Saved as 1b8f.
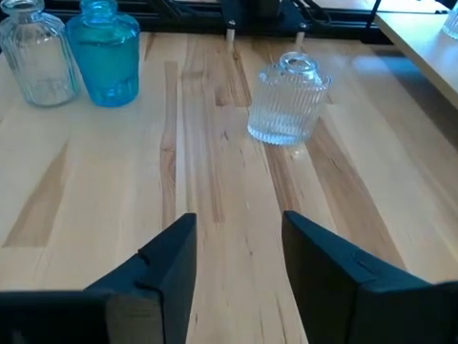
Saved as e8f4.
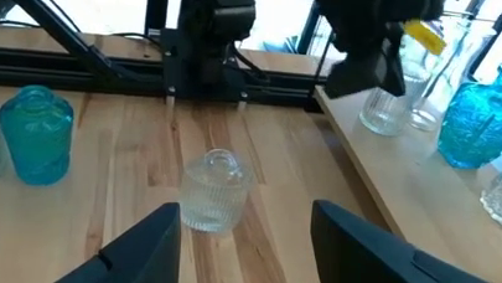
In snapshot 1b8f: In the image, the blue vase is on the left.
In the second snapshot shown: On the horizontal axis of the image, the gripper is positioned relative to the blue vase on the right.
